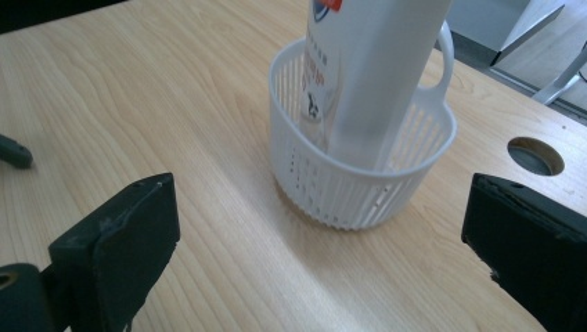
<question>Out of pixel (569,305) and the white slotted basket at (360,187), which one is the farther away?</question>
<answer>The white slotted basket at (360,187) sits farther back.</answer>
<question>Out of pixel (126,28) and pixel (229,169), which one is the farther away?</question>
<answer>Pixel (126,28) sits farther back.</answer>
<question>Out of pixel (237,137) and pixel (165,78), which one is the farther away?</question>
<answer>Pixel (165,78) sits farther back.</answer>
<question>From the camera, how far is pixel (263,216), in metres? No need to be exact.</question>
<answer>The depth is 0.24 m.</answer>
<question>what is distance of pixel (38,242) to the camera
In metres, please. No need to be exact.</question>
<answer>It's 0.23 m away.</answer>
